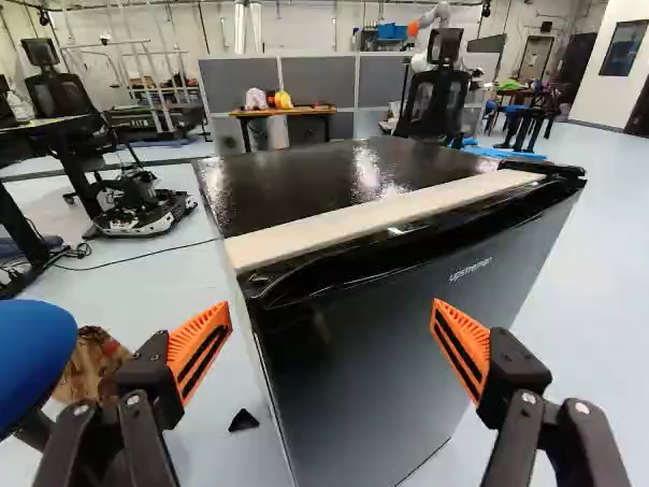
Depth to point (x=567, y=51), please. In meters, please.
5.457 m.
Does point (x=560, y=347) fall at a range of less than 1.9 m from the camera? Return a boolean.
True
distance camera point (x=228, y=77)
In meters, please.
2.591 m.
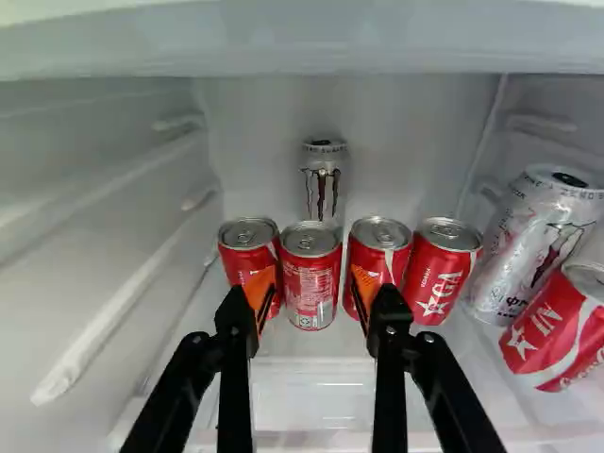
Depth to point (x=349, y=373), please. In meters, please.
0.360 m.
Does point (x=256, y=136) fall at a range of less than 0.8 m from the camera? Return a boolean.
True
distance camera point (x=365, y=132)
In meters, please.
0.298 m.
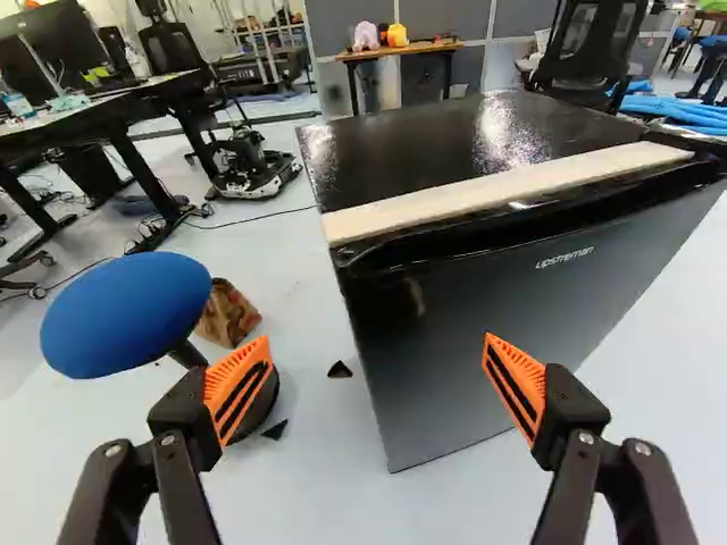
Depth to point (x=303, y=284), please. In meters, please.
1.316 m.
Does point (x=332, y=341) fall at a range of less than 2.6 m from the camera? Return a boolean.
True
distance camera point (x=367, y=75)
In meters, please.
2.555 m.
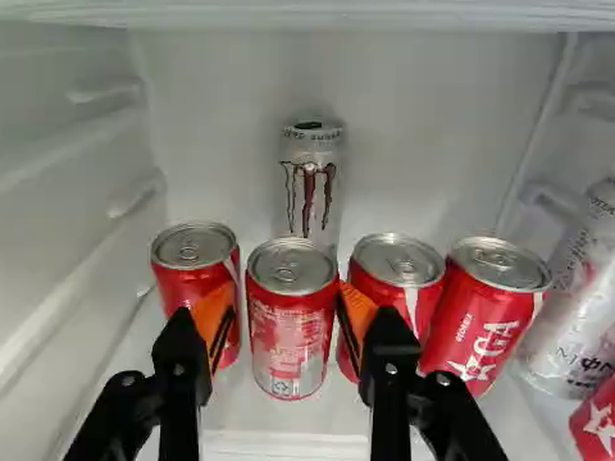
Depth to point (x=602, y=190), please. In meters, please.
0.184 m.
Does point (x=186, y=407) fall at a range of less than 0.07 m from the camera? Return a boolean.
False
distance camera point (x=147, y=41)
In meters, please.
0.262 m.
